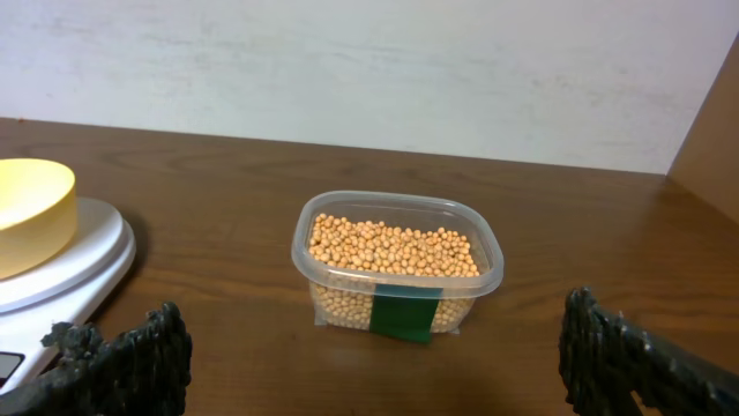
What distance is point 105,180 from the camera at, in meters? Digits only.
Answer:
0.460
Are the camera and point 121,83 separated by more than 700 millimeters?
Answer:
No.
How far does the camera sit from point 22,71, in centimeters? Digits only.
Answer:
54.2
